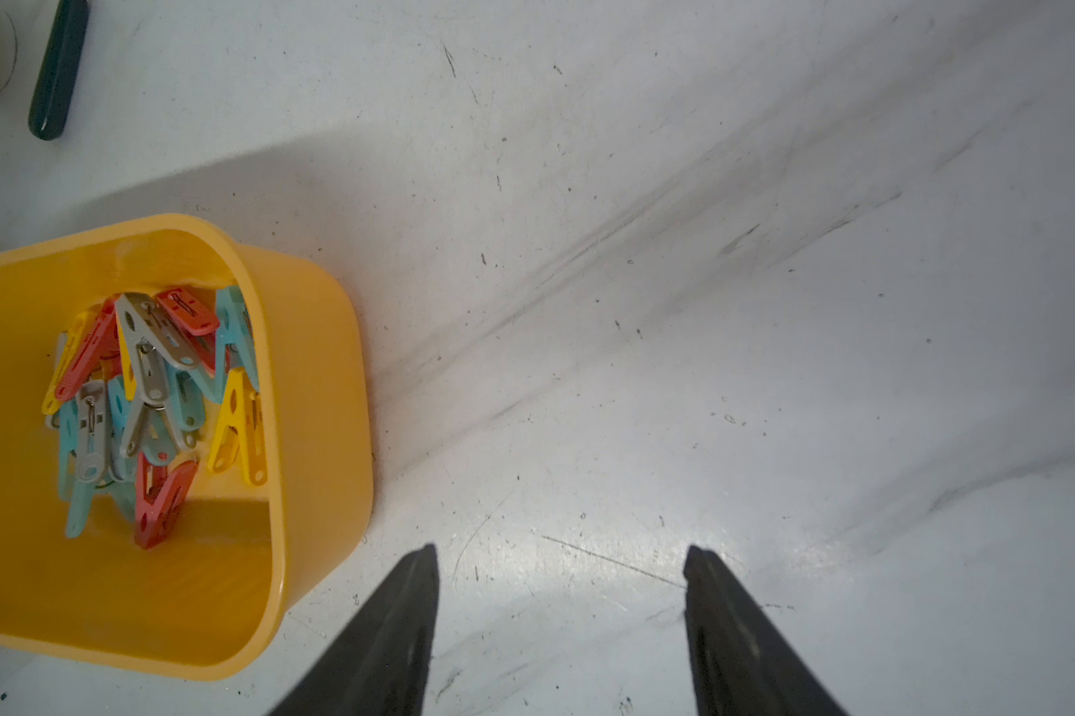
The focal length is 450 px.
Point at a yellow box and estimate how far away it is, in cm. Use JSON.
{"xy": [181, 608], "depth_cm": 21.1}
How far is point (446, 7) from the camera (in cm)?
20.4
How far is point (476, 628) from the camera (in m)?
0.207
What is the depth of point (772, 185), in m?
0.166
